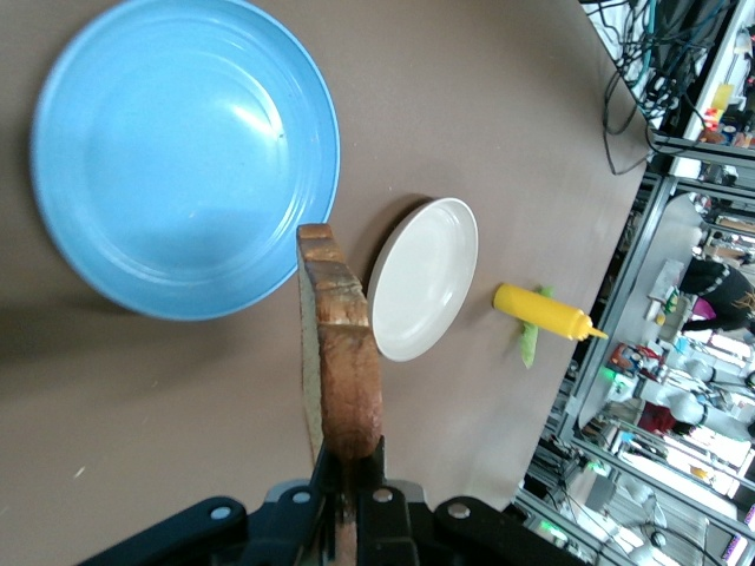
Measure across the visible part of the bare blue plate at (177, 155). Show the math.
Real size ≈ 20.2 cm
Opposite edges: (31, 160), (339, 160)
Size in pixels = 339 − 31 = 308 px
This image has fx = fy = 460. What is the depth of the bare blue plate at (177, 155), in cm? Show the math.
Distance from the camera = focal length × real size / size in pixels = 460 × 20.2 / 308 = 30.2 cm
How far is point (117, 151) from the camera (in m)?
0.259
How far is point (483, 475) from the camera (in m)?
1.175
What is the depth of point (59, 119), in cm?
22.9
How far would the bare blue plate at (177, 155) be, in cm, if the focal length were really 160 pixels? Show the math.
Distance from the camera = focal length × real size / size in pixels = 160 × 20.2 / 308 = 10.5 cm
